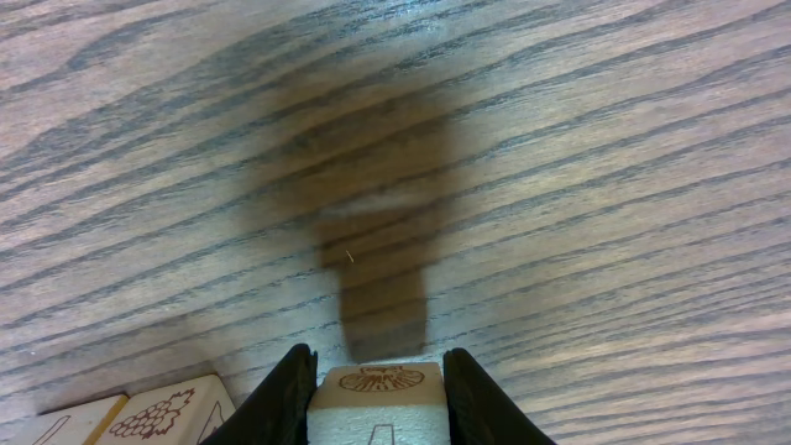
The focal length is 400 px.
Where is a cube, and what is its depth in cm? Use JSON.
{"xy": [377, 402], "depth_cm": 7.8}
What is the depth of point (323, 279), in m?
0.117
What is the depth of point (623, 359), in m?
0.131
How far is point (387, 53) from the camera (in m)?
0.098
